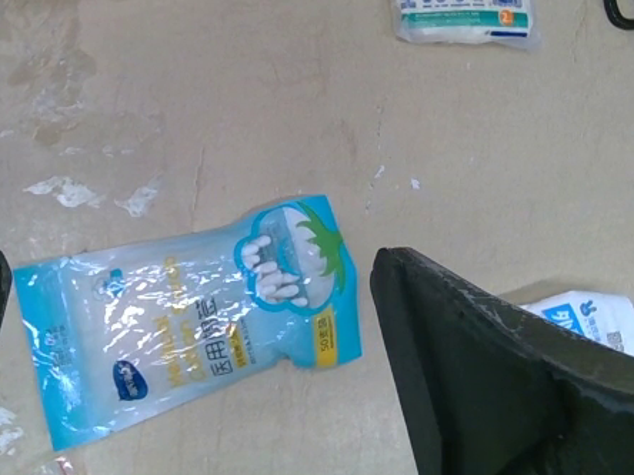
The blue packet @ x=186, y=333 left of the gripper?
Yes

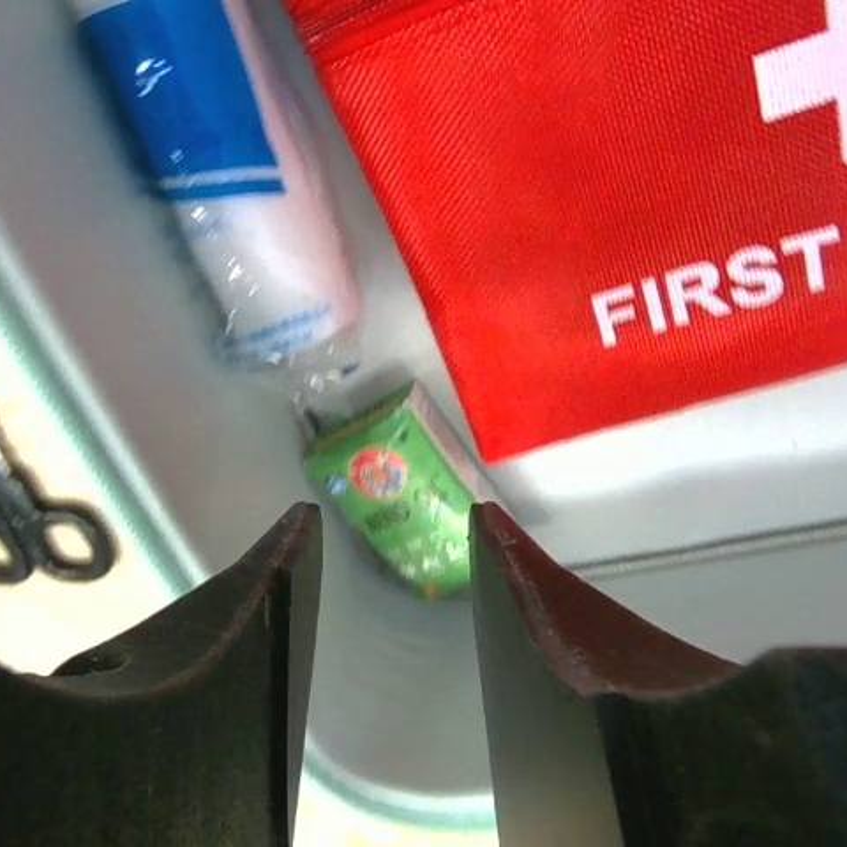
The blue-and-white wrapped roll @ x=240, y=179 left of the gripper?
Yes

